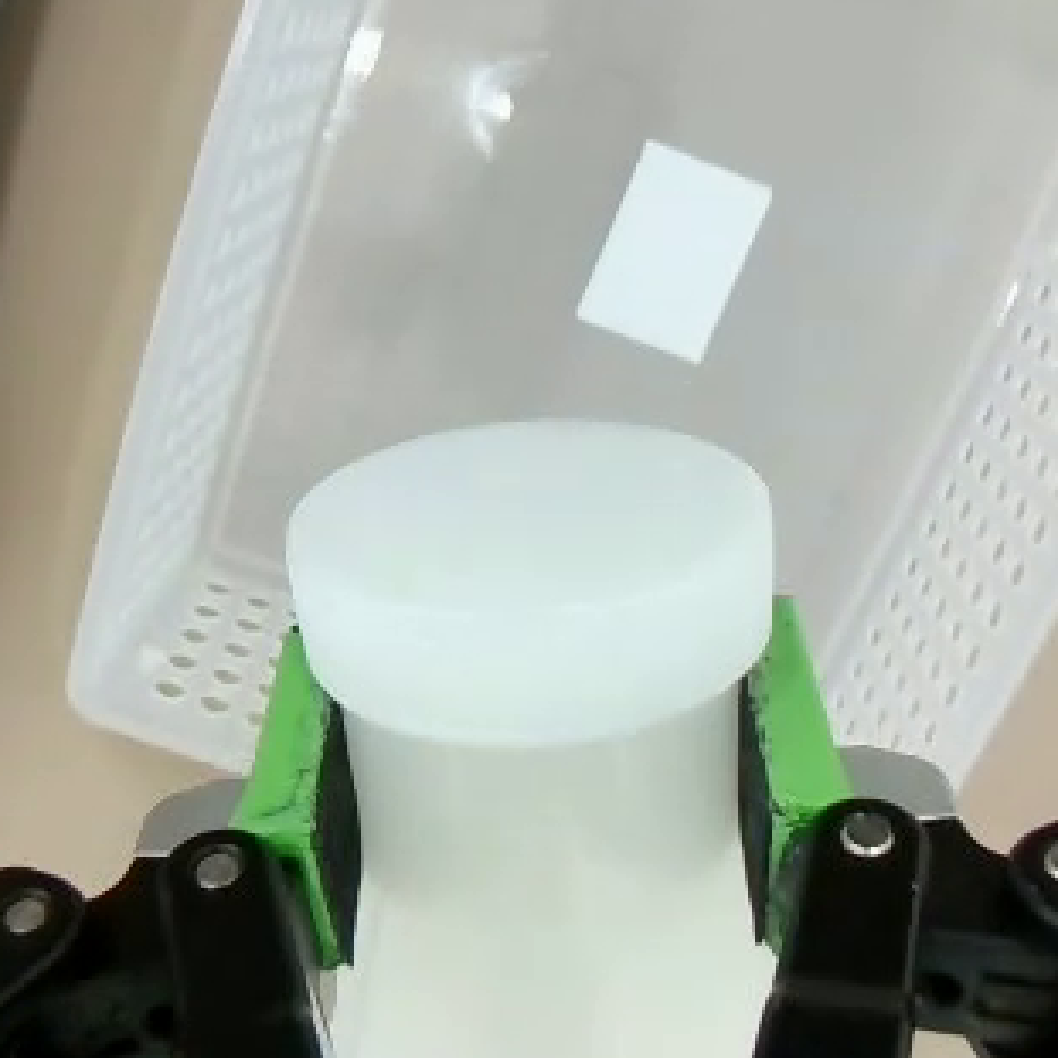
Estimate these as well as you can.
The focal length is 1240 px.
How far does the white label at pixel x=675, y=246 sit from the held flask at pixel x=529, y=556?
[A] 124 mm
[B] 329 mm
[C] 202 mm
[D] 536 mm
C
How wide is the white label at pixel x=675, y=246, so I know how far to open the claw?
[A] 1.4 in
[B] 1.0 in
A
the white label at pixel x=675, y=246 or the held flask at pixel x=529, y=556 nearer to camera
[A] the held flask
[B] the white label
A
